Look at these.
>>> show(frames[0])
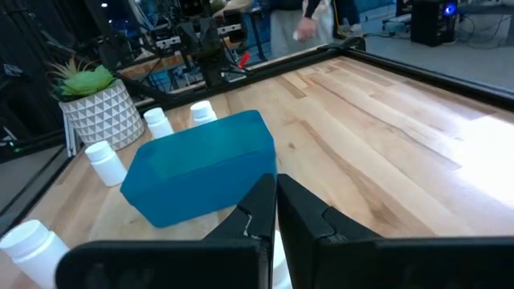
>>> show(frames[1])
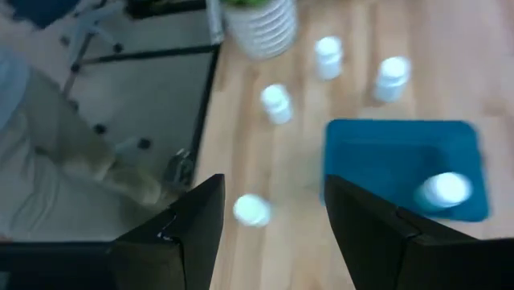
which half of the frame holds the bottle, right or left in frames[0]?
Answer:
left
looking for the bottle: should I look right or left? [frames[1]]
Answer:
right
